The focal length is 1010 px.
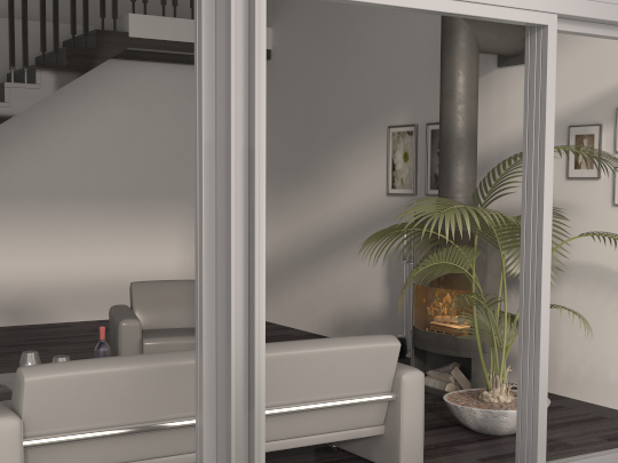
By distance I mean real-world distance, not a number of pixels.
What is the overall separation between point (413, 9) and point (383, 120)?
441cm

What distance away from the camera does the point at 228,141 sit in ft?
12.4

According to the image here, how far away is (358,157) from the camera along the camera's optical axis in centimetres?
900

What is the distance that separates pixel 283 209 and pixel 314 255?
0.74 metres

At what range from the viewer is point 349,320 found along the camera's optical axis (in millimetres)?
9176

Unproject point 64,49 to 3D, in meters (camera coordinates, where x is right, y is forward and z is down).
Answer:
(-2.21, 9.35, -1.64)

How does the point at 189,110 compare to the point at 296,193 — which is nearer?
the point at 296,193

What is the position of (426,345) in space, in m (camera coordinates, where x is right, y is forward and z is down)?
(0.81, 6.97, 0.79)

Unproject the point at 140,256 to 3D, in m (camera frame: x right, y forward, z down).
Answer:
(-1.78, 10.80, 0.27)

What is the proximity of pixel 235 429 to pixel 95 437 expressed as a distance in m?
0.68

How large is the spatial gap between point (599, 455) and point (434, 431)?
110cm

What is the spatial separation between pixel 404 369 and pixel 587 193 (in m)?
2.39

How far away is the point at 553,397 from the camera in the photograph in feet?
22.3

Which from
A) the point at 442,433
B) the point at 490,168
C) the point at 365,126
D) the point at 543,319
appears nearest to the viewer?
the point at 543,319

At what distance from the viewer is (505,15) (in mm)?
4467

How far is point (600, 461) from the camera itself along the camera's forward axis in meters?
5.01

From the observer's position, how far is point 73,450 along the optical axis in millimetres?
4164

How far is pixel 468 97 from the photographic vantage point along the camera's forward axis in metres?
6.83

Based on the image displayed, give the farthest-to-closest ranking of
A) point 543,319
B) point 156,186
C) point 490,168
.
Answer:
1. point 156,186
2. point 490,168
3. point 543,319

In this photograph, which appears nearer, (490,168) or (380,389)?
(380,389)

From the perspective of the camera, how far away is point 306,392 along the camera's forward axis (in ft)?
15.3

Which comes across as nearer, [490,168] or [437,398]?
[437,398]

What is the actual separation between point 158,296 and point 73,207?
11.1ft
